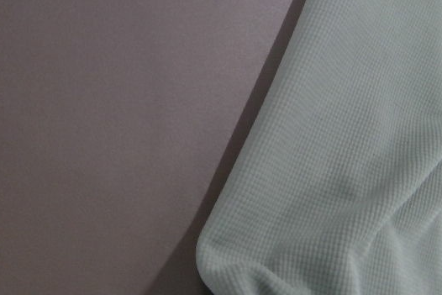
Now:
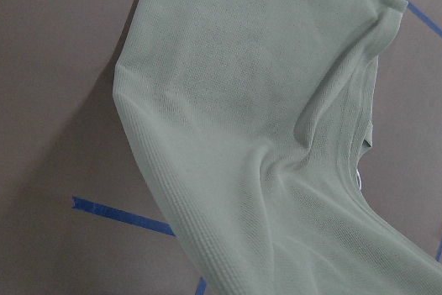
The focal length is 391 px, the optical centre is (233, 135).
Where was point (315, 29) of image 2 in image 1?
out of view
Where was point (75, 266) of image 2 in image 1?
out of view
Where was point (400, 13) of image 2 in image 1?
out of view
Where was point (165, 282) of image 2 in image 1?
out of view
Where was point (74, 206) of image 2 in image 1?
out of view
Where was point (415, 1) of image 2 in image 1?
out of view
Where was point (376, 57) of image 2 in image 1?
out of view
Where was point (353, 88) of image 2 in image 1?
out of view
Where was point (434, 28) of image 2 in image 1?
out of view
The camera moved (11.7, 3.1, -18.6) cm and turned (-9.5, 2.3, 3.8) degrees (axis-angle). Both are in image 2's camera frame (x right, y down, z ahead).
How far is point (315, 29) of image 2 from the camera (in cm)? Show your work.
Same point in image 1: out of view, so can't triangulate
Depth by eye ≈ 47.2 cm
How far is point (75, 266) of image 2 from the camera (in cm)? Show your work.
Same point in image 1: out of view, so can't triangulate
Depth by eye ≈ 36.3 cm
